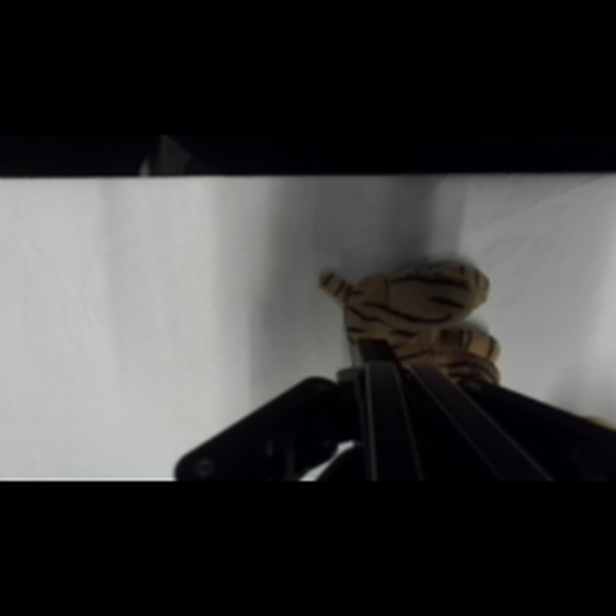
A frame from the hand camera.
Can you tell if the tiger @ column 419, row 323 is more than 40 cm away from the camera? No
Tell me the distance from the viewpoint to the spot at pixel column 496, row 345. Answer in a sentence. The range from the camera to the spot at pixel column 496, row 345 is 22.7 cm.
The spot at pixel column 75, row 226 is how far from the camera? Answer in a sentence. The estimated depth of the spot at pixel column 75, row 226 from the camera is 22.2 cm.
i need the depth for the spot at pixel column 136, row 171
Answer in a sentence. The spot at pixel column 136, row 171 is at a depth of 21.8 cm.
